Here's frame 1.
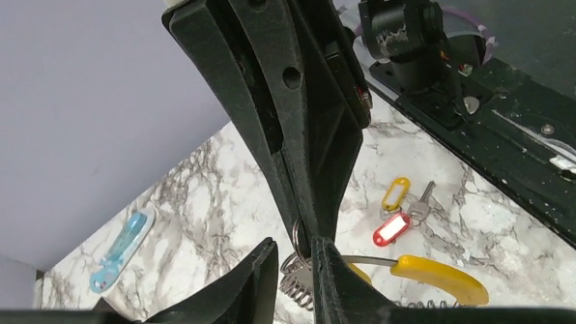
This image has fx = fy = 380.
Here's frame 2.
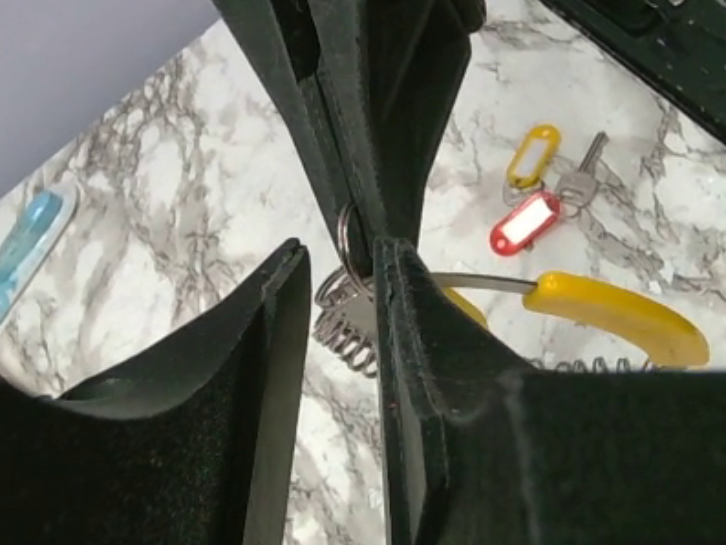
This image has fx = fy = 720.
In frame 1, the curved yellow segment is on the right.
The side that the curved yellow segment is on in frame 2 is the right.
